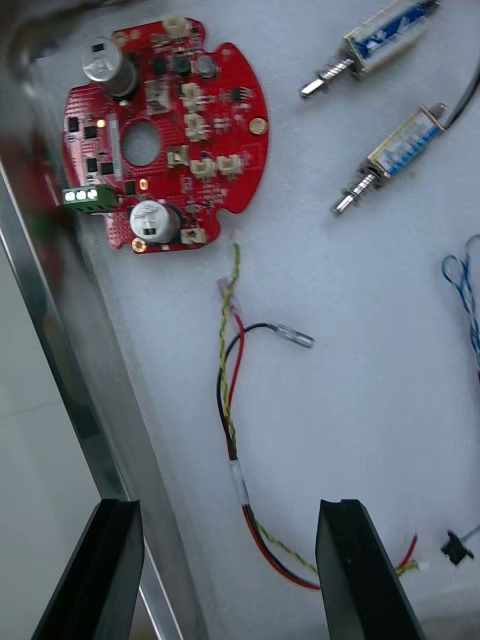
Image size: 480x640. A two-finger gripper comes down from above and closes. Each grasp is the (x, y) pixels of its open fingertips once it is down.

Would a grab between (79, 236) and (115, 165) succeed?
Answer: No

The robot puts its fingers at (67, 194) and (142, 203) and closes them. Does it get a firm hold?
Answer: No

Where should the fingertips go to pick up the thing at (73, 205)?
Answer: [[91, 162], [96, 236]]

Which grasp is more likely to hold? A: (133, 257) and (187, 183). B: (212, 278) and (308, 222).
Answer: A

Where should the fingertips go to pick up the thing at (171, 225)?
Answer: [[157, 269], [173, 178]]

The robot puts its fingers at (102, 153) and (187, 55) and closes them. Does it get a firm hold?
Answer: No

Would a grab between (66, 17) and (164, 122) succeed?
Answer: Yes

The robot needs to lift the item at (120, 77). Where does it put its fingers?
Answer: [[85, 113], [143, 29]]

